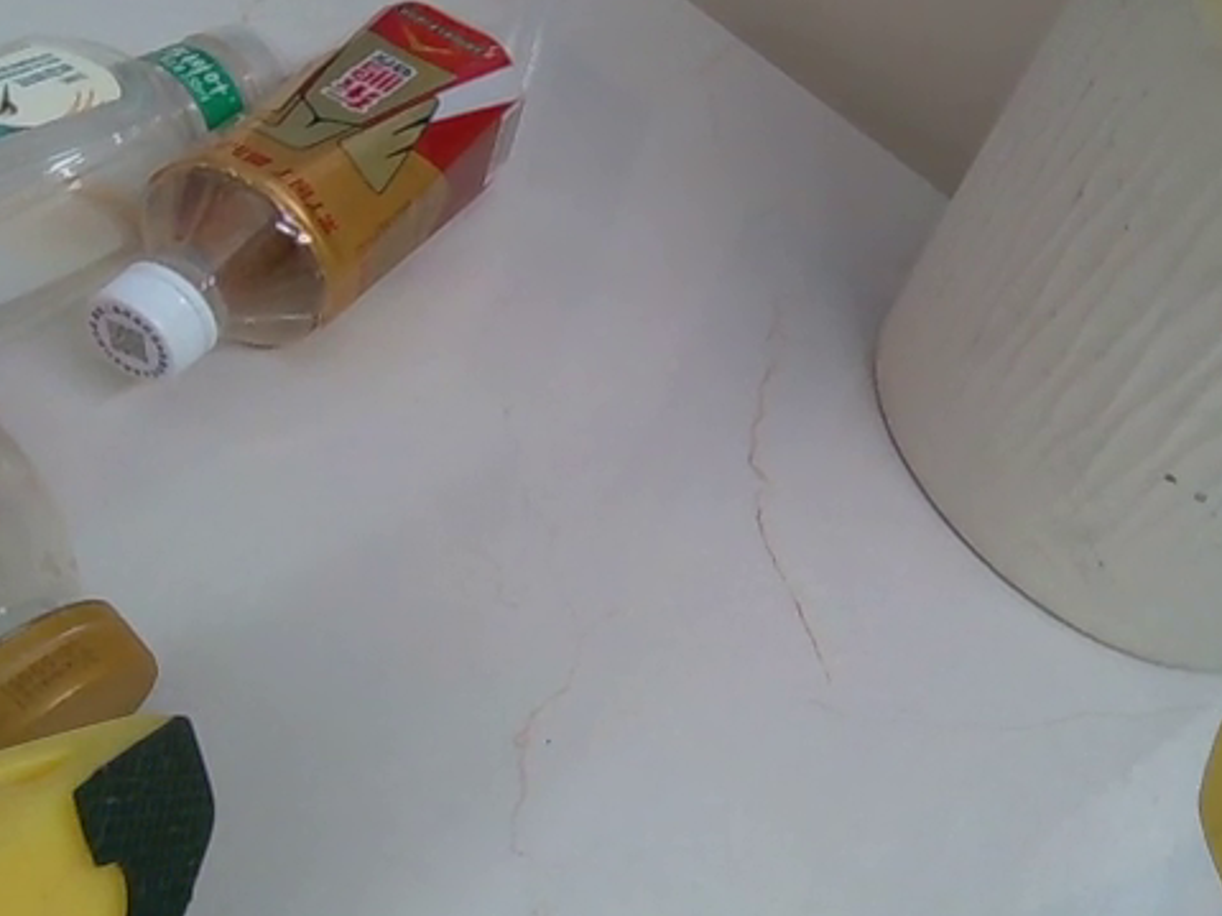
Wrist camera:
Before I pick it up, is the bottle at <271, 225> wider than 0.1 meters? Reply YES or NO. NO
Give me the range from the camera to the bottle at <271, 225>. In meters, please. About 0.288 meters
